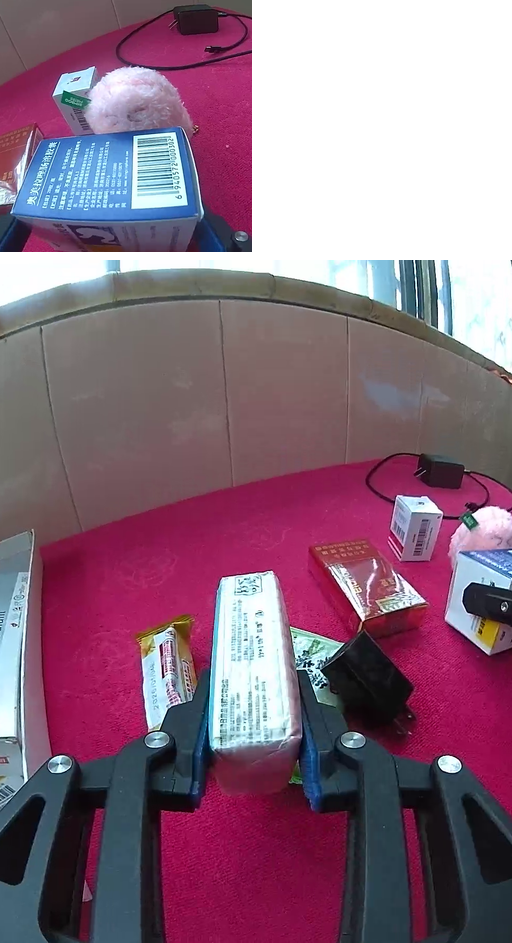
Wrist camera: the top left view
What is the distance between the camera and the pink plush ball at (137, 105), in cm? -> Close to 10.5 cm.
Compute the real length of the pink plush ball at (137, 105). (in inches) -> around 2.2 in
